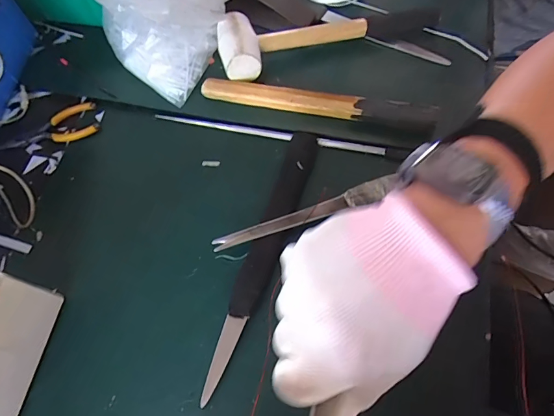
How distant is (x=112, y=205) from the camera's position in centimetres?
42.6

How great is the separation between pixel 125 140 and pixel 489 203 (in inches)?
15.12

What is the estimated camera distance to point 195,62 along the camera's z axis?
0.474 metres

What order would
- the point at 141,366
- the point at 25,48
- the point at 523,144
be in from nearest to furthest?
the point at 523,144, the point at 141,366, the point at 25,48

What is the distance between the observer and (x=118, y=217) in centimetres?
41.6

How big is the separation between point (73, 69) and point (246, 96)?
23.3 cm

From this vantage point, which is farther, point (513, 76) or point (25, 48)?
point (25, 48)

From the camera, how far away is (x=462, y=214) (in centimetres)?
22.4

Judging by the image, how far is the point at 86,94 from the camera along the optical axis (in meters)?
0.487

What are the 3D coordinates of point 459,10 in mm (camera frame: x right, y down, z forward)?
(227, -246, 495)

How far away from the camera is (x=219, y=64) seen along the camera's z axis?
48.4 cm

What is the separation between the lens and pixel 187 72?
0.468m

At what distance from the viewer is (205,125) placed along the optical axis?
45.5cm

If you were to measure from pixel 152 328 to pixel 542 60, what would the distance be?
39.0 cm

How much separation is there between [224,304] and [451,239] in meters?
0.211

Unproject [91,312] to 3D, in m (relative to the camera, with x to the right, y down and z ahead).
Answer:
(-0.176, 0.098, 0.380)

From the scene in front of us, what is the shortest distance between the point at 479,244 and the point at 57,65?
529 millimetres

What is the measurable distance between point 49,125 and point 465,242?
0.468 metres

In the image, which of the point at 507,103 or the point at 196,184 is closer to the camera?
the point at 507,103

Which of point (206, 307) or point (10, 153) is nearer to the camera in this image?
point (206, 307)

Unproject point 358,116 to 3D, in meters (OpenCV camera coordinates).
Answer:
(0.087, -0.098, 0.425)

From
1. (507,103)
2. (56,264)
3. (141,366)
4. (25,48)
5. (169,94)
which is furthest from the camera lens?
(25,48)

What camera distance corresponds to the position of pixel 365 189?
392mm
